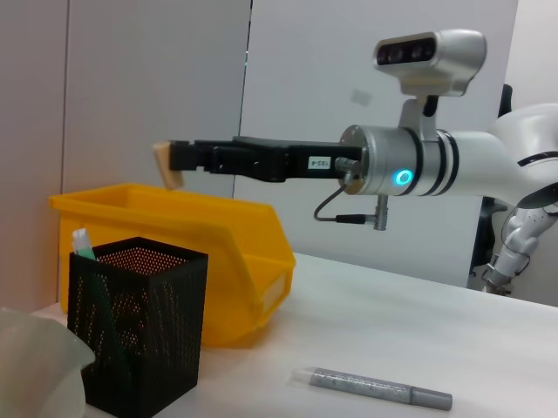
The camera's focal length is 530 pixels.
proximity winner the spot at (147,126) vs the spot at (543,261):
The spot at (147,126)
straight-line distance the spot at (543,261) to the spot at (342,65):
213.8 cm
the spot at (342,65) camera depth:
84.6 cm
